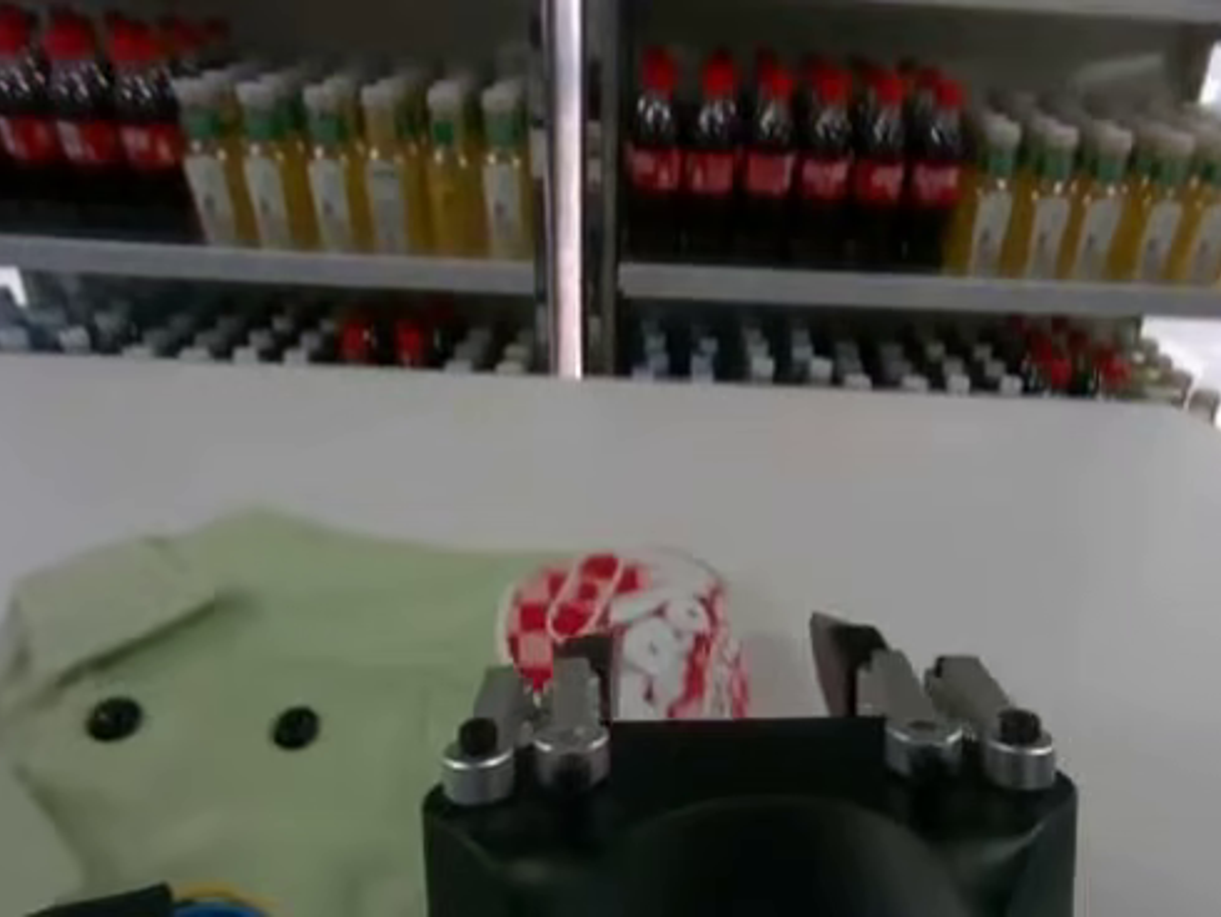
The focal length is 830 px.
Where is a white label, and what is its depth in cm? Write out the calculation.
Location: (262, 175)
Edge pixels: (259, 158), (278, 248)
Size in pixels = √((278 - 259)² + (248 - 158)²) = 92 px
Real size ≈ 10.8 cm
Distance from the camera = focal length · real size / size in pixels = 830 · 10.8 / 92 = 97.4 cm
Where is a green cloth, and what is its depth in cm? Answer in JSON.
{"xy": [235, 621], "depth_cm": 33.7}
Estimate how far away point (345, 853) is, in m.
0.25
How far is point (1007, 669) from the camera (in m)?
0.34
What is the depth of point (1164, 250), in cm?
107.7
